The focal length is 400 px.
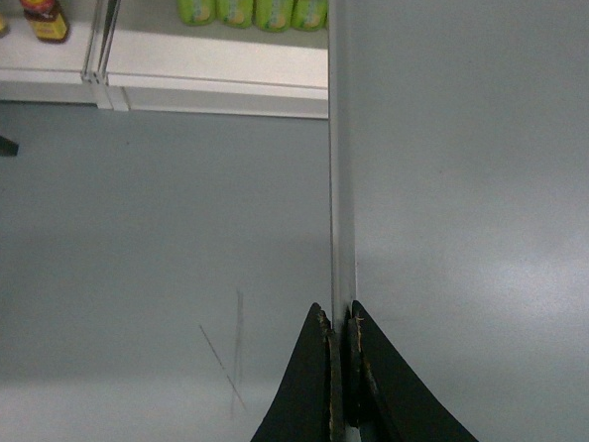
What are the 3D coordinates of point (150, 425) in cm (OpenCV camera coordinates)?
(-30.1, 42.8, 82.3)

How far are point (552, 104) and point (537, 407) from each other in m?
0.095

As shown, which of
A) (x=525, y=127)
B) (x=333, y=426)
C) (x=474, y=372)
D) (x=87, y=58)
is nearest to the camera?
(x=333, y=426)

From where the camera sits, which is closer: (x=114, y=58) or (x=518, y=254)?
(x=518, y=254)

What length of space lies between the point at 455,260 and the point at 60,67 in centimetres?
105.1

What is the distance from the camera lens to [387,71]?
4.96 inches

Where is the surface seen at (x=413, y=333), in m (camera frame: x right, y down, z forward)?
(0.032, 0.030, 0.106)

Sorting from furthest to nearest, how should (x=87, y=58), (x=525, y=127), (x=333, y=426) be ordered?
(x=87, y=58) → (x=525, y=127) → (x=333, y=426)

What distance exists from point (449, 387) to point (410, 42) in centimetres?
10.6

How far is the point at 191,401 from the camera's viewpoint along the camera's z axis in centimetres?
84.8

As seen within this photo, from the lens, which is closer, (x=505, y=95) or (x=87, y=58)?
(x=505, y=95)

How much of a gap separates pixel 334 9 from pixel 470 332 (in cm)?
10.1

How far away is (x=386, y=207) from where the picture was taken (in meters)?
0.115

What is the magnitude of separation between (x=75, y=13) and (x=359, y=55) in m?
1.077

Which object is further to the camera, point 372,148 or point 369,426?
point 372,148

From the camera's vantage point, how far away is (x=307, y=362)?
75 millimetres

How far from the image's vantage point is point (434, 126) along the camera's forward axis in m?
0.124

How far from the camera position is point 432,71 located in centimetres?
13.0

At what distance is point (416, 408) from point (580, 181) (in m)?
0.101

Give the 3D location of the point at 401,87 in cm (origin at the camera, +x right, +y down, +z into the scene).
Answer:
(3.4, -4.2, 12.6)

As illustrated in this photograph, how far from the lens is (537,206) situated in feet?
0.395

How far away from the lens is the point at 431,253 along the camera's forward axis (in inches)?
4.45

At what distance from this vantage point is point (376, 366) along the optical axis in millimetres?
75
